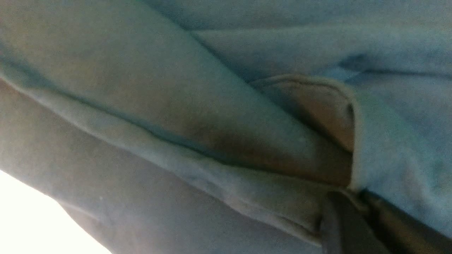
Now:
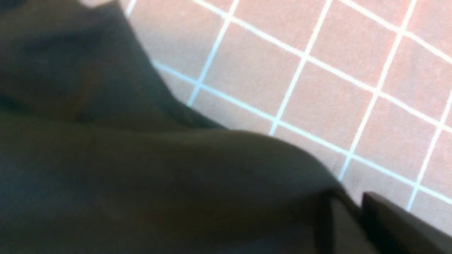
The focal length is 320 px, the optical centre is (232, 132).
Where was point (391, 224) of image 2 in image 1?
on the gripper
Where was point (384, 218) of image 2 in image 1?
on the gripper
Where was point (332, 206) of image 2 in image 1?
on the gripper
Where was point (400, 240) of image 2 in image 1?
on the gripper
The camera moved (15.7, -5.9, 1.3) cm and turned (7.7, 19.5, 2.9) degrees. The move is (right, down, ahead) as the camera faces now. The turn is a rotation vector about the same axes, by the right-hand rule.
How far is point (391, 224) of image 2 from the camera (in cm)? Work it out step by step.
Match in image 1: it moves with the camera, so can't triangulate
Depth: about 9.0 cm
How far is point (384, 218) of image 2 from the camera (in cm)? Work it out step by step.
Match in image 1: it moves with the camera, so can't triangulate
Depth: about 9.2 cm
